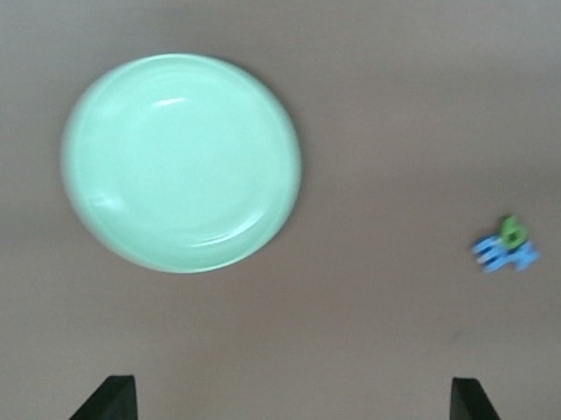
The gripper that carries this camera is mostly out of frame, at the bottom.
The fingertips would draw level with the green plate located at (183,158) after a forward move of 0.335 m.
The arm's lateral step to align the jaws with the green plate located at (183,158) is 0.123 m to the left.
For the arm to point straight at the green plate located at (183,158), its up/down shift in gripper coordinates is 0.077 m up.
